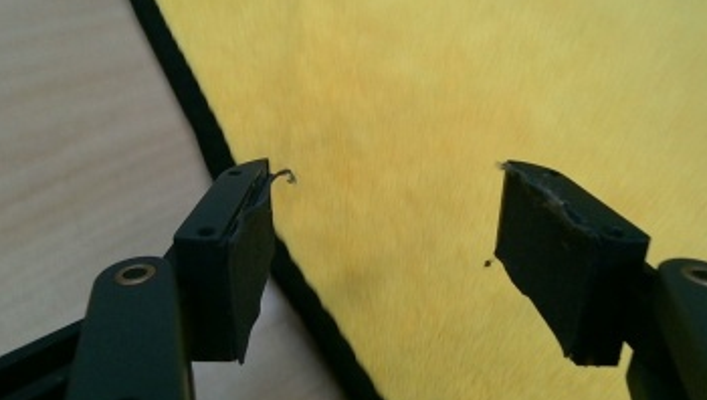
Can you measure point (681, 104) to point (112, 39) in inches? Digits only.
10.4
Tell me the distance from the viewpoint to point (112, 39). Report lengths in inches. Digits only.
7.4
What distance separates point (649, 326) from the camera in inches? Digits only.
2.8
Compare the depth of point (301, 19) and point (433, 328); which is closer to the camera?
point (433, 328)
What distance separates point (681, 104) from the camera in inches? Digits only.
8.1
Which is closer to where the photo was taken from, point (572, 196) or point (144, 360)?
point (144, 360)
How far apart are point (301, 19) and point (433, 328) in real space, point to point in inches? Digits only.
6.0
